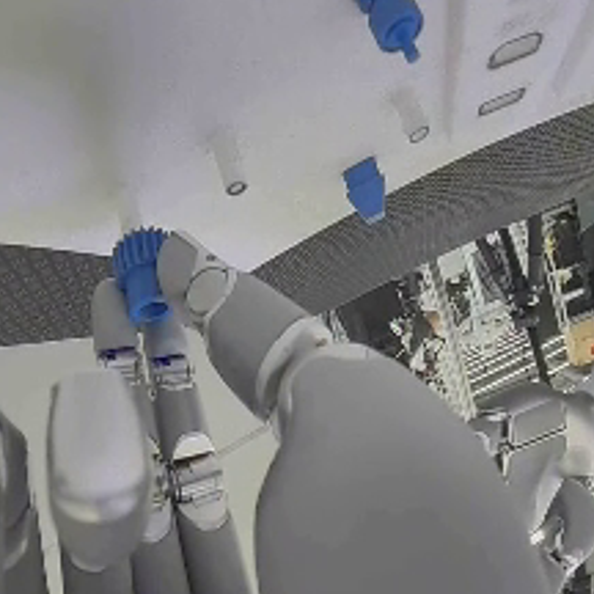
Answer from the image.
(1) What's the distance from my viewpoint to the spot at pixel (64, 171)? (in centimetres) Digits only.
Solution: 10.2
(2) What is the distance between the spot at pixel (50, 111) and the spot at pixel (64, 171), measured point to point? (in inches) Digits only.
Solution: 0.9
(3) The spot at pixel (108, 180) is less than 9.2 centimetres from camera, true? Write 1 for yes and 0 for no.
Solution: 0
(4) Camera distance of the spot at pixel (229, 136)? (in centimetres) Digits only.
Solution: 12.9
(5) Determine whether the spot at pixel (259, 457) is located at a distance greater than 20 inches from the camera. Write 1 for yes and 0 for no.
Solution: 1
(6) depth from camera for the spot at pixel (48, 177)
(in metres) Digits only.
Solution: 0.099
